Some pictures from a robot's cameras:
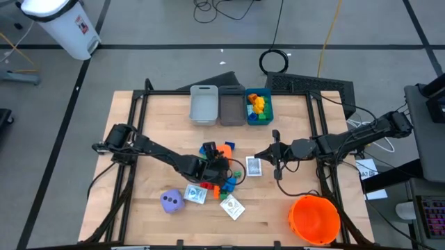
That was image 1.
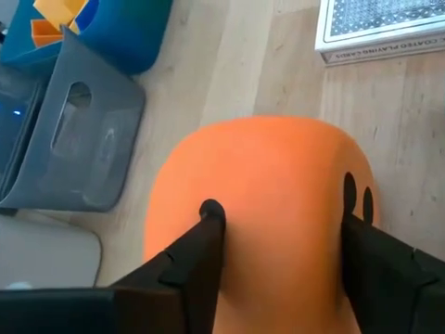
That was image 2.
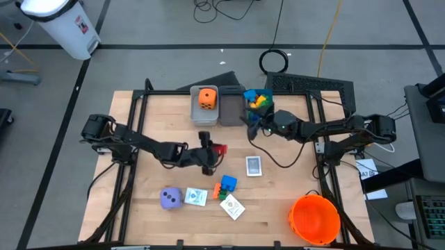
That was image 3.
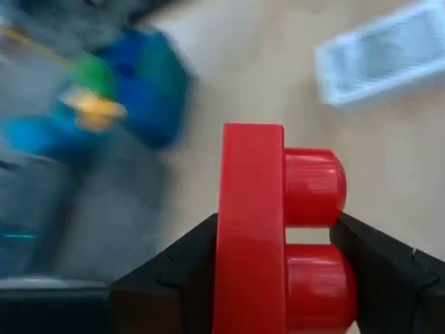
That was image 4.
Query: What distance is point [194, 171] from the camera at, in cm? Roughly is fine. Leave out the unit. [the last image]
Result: 29
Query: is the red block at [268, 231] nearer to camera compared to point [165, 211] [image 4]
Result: yes
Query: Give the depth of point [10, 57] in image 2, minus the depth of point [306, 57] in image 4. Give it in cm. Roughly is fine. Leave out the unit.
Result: 7
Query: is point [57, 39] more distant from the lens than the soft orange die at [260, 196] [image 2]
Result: yes
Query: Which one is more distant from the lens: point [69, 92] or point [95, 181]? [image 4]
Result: point [69, 92]
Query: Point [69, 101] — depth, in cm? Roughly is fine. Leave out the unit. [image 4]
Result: 36
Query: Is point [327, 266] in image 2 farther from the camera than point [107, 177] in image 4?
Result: no
